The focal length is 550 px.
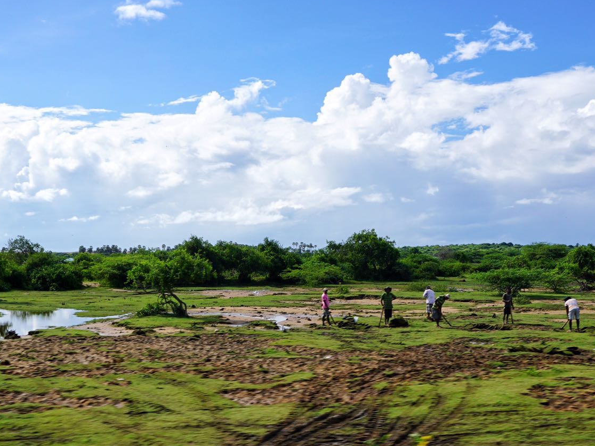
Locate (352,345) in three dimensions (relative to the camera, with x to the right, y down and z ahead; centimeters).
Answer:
(182, 409, 1833)

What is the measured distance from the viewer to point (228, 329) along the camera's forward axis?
23.3m

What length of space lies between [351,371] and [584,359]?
20.1 ft

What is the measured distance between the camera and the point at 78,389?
39.2ft

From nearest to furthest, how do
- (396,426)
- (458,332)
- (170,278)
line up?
1. (396,426)
2. (458,332)
3. (170,278)

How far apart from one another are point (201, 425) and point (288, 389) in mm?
2921

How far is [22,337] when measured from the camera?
70.5 ft

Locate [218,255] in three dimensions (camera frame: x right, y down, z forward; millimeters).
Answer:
(-9938, 4107, 69630)

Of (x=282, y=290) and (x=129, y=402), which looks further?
(x=282, y=290)

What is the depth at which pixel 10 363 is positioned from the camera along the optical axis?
15.3 m

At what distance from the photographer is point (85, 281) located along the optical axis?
218ft

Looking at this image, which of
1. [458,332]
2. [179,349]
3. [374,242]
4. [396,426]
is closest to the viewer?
[396,426]

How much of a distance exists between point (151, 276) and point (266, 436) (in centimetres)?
2179

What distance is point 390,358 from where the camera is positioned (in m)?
15.4

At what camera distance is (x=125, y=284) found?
2409 inches

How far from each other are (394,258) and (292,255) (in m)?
14.6

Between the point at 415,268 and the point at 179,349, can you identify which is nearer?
the point at 179,349

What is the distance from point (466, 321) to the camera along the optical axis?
25.6 meters

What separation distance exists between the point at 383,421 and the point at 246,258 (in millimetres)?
61082

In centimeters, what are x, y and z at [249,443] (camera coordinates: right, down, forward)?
(-72, 334, 838)

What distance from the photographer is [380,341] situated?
19318mm

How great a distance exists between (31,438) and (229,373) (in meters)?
5.69
